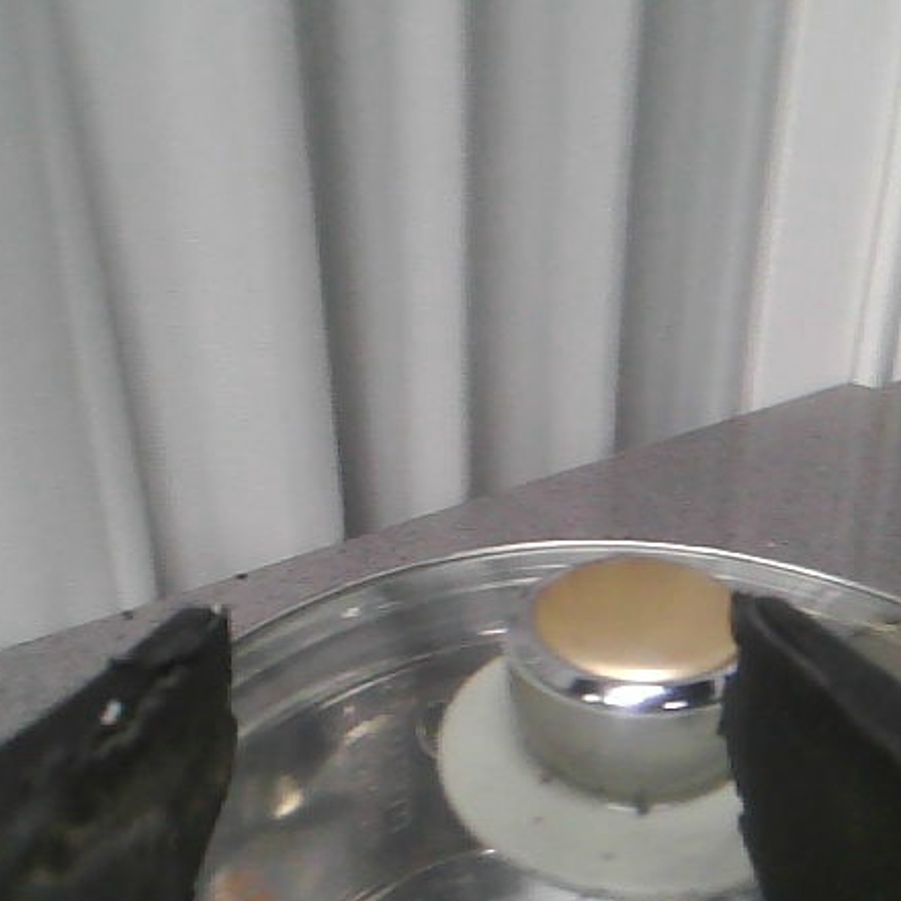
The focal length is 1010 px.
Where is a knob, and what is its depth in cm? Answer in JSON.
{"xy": [621, 652], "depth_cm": 17.1}
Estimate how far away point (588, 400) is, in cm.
72.2
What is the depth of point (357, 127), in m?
0.58
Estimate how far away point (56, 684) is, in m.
0.48
